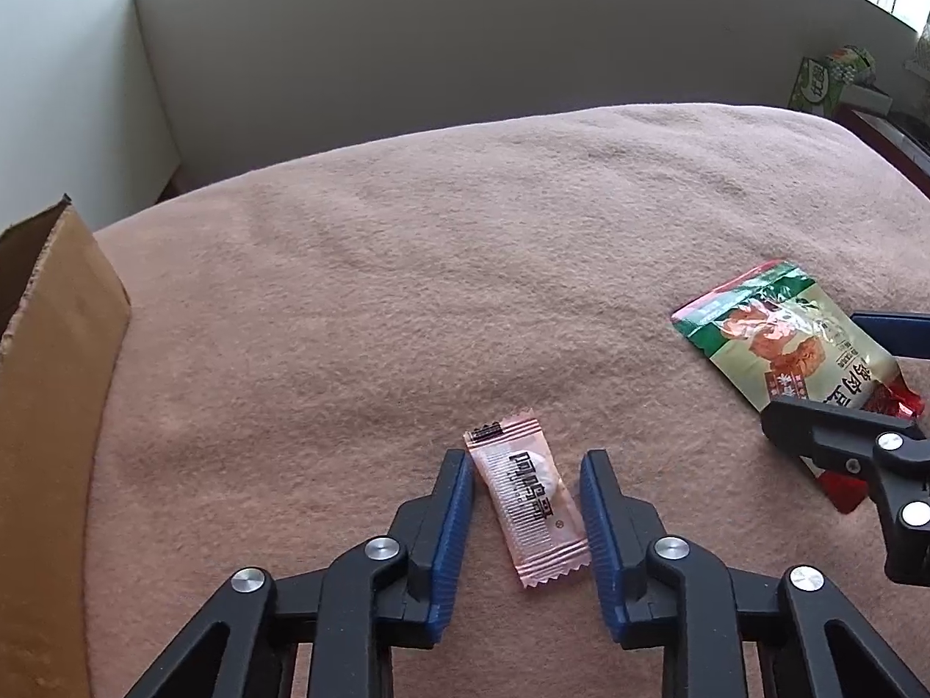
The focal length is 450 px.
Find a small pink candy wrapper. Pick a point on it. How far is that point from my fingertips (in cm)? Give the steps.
Where the fingertips would meet: pixel (526, 465), depth: about 13.1 cm
Small pink candy wrapper: pixel (532, 506), depth: about 11.8 cm
Forward = object depth - fingertip depth = 11.8 - 13.1 = -1.3 cm
Right of the fingertips: about 0.2 cm
Down from the fingertips: about 0.9 cm
Total distance = sqrt(forward^2 + right^2 + down^2) = sqrt((-1.3)^2 + 0.2^2 + 0.9^2) = 1.6 cm
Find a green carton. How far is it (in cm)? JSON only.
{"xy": [830, 80], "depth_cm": 59.0}
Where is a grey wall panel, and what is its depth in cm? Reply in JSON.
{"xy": [499, 21], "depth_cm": 51.6}
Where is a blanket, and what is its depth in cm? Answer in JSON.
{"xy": [426, 271], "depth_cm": 17.0}
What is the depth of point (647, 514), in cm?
9.2
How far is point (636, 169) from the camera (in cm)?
22.2
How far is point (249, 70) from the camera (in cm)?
45.6
